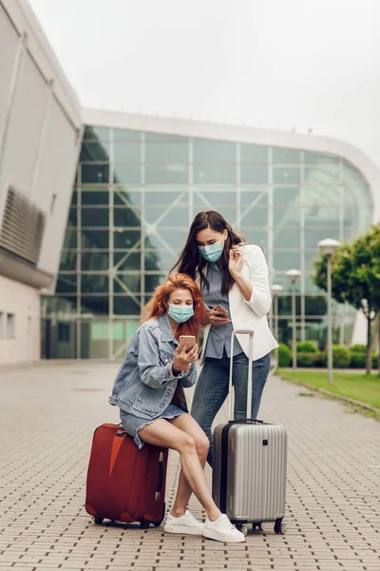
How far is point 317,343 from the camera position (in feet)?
147

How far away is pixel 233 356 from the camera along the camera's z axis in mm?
5938

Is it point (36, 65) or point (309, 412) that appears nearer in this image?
point (309, 412)

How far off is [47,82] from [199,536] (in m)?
32.5

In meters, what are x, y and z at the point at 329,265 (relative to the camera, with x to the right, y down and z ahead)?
(3.61, -0.51, 25.34)

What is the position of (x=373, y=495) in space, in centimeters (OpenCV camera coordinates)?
(143, 163, 758)

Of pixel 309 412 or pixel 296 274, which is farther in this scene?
pixel 296 274

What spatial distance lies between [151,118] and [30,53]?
41.6 ft

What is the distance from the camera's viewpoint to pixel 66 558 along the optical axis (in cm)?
515

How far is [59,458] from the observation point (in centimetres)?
982

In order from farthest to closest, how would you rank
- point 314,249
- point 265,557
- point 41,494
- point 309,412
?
point 314,249 > point 309,412 > point 41,494 > point 265,557

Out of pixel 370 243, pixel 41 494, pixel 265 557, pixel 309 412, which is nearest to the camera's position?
pixel 265 557

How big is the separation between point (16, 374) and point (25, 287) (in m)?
11.0

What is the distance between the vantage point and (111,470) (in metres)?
5.78

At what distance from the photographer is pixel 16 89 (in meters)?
32.4

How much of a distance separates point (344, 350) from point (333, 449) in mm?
31815

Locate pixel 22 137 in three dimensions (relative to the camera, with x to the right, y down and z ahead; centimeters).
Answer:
(-587, -517, 3416)

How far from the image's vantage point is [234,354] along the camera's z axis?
5.95 meters

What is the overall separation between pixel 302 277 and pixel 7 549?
132 feet

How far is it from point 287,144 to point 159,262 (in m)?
8.06

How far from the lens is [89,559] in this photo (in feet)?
16.8

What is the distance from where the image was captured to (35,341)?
1766 inches

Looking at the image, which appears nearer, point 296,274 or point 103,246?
point 296,274
